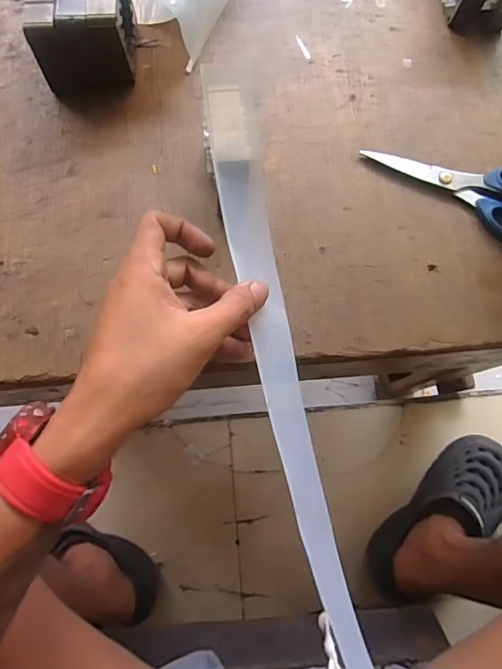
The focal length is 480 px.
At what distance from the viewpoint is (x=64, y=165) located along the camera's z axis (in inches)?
14.88

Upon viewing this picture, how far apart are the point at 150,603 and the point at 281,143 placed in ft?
2.171

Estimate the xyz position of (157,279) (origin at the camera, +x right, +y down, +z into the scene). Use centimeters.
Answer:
(-5.5, -3.5, 28.1)

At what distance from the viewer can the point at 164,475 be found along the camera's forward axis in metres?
0.815

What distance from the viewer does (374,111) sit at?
0.406 m

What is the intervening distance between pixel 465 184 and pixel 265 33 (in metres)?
0.233

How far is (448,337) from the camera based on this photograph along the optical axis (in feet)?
1.197

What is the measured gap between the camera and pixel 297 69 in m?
0.408

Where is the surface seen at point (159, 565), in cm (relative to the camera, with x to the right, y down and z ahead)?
(-13.7, 33.0, 79.0)

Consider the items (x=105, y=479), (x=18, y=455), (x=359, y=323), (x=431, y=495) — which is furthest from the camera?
(x=431, y=495)

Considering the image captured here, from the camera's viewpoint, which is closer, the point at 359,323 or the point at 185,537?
the point at 359,323

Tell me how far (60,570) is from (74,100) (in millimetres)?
468

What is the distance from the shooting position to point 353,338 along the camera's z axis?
0.363 metres

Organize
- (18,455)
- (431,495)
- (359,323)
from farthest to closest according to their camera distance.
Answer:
1. (431,495)
2. (359,323)
3. (18,455)

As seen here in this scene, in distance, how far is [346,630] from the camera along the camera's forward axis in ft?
1.112

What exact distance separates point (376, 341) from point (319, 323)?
43mm

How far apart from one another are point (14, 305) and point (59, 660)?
249mm

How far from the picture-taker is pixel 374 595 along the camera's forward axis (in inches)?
30.96

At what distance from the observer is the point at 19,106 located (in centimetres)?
38.4

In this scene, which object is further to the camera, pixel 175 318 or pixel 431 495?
pixel 431 495

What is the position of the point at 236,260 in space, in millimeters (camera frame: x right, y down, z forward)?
(-10, -52, 317)
